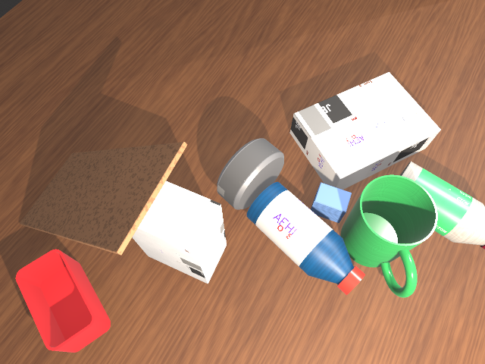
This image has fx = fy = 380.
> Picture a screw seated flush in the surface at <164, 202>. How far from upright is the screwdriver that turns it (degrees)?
~0°
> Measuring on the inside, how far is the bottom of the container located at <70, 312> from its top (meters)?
~0.05 m
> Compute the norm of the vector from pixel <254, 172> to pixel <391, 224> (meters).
~0.19 m
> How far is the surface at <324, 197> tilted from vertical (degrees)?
~90°
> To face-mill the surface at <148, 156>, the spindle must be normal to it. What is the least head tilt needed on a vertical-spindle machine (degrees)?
~38°
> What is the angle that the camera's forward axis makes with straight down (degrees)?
~26°
